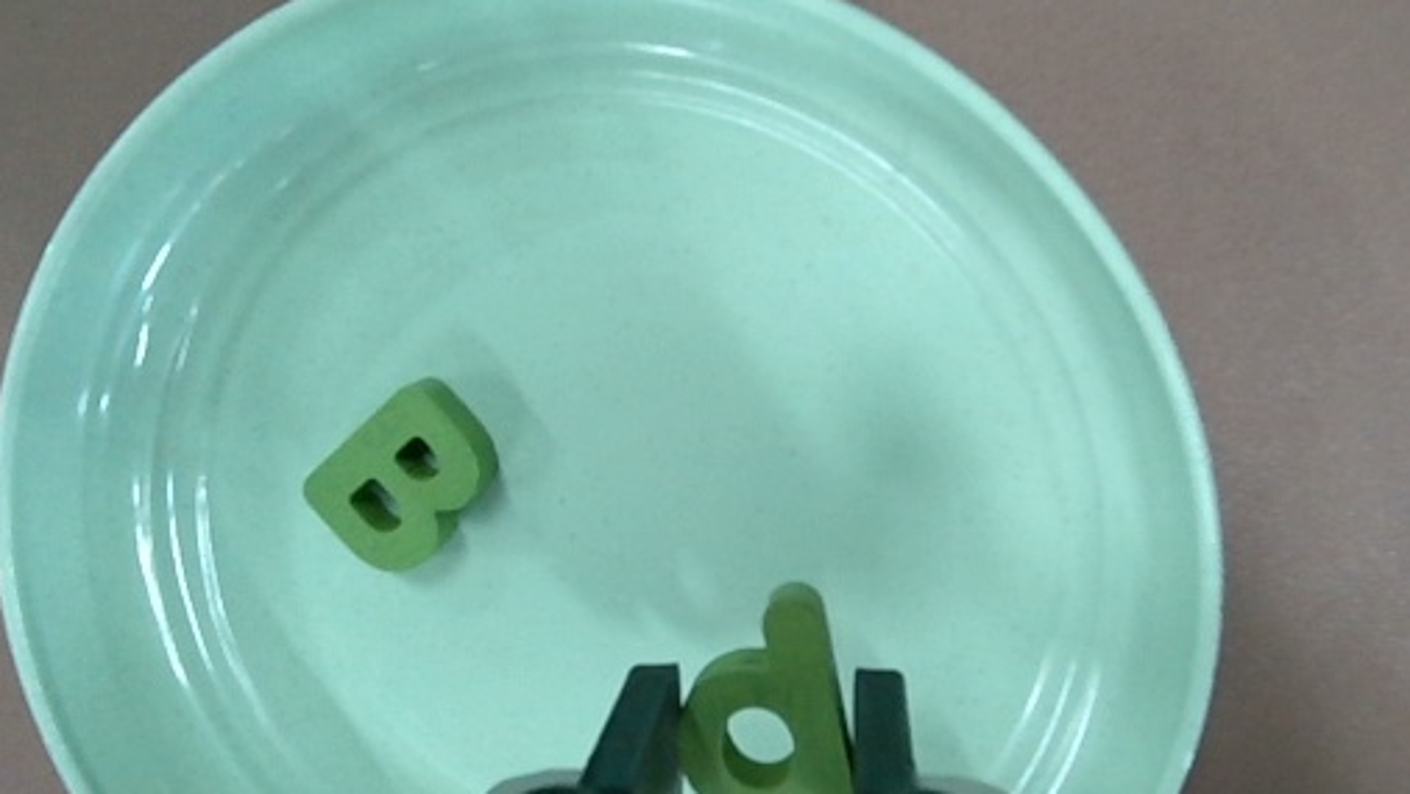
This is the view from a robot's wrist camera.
For this image, determine the depth of the pale green plate. Reply in plain English.
Seen from the camera, the pale green plate lies at a depth of 18.1 cm.
To pick up the green letter @ (391, 491), how wide is it across? Reply in plain English.
The breadth of the green letter @ (391, 491) is about 3.1 cm.
How far is the green letter @ (391, 491) from me, looking through this camera? Reply in plain English.
From the look of it, the green letter @ (391, 491) is 18.7 cm from the camera.
Judging from the image, how far is the green letter @ (391, 491) from the pale green plate @ (776, 313)? Reply in plain English.
The vector from the green letter @ (391, 491) to the pale green plate @ (776, 313) has a length of 7.4 cm.
